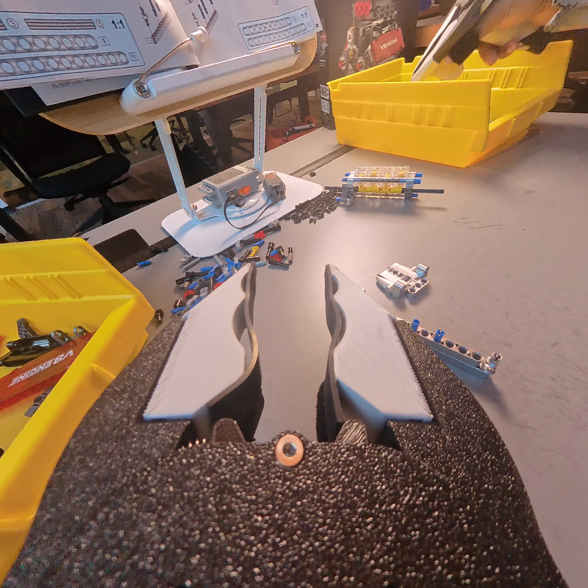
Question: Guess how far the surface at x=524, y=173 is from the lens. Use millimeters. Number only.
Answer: 329

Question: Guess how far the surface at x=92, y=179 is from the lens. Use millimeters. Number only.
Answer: 1456

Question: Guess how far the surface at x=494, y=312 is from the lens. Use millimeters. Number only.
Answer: 197

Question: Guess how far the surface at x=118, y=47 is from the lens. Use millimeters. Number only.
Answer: 185

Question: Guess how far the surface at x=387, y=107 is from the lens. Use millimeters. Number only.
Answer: 395

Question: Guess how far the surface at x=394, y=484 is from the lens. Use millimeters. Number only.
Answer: 47

